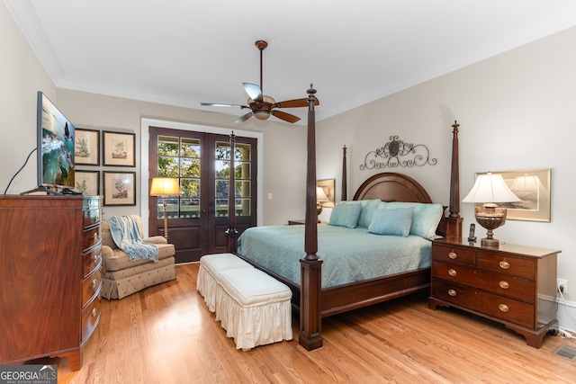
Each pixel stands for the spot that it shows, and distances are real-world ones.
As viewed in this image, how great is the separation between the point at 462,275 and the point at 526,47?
2.33 meters

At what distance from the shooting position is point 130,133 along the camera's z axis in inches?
181

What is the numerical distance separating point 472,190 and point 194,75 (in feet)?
11.7

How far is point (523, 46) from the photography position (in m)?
2.96

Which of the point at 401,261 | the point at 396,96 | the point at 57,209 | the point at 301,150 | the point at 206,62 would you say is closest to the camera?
the point at 57,209

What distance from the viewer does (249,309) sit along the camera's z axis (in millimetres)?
2266

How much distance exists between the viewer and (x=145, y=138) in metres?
4.69

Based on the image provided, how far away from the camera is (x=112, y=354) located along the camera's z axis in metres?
2.20

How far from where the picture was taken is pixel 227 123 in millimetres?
5352

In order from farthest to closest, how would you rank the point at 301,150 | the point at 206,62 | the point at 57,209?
the point at 301,150 > the point at 206,62 > the point at 57,209

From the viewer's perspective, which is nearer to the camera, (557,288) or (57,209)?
(57,209)

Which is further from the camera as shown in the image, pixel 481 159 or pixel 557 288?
pixel 481 159

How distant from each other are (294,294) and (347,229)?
1.62m

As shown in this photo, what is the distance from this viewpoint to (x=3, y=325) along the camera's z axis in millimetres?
1765

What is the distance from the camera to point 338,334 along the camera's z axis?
8.42ft

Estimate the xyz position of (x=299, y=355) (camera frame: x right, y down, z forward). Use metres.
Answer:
(0.08, 1.21, 2.21)

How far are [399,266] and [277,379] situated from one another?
1.65 m

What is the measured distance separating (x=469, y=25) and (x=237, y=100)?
10.9ft

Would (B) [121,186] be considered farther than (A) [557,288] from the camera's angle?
Yes

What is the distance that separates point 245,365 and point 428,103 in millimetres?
3626

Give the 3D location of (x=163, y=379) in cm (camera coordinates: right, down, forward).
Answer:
(-80, 120, 191)

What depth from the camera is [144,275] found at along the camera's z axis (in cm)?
364

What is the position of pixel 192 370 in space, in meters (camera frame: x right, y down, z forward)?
(-0.64, 1.20, 2.00)
